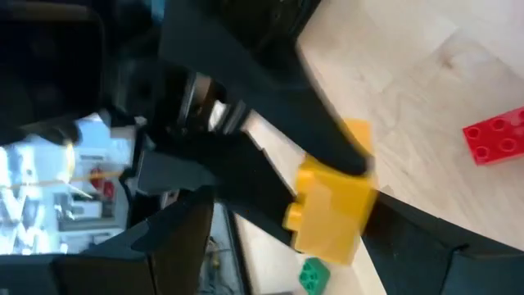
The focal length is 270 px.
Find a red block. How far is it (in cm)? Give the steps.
Position in the image: (495, 135)
Edge pixels: (492, 118), (506, 159)
Size in pixels = sqrt((506 - 492)**2 + (159 - 118)**2) = 43 px
True size ~ 3.0 cm
Depth = focal length * true size / size in pixels = 270 * 3.0 / 43 = 18.8 cm
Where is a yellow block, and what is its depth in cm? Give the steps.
Position in the image: (328, 213)
Edge pixels: (296, 201), (366, 221)
Size in pixels = sqrt((366 - 296)**2 + (221 - 201)**2) = 73 px
True size ~ 2.2 cm
Depth = focal length * true size / size in pixels = 270 * 2.2 / 73 = 8.1 cm
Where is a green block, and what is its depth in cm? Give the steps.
Position in the image: (313, 278)
Edge pixels: (301, 271), (327, 282)
Size in pixels = sqrt((327 - 301)**2 + (282 - 271)**2) = 28 px
True size ~ 3.5 cm
Depth = focal length * true size / size in pixels = 270 * 3.5 / 28 = 33.8 cm
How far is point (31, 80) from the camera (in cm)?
9.2
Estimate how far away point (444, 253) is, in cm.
6.1
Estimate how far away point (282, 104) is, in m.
0.084
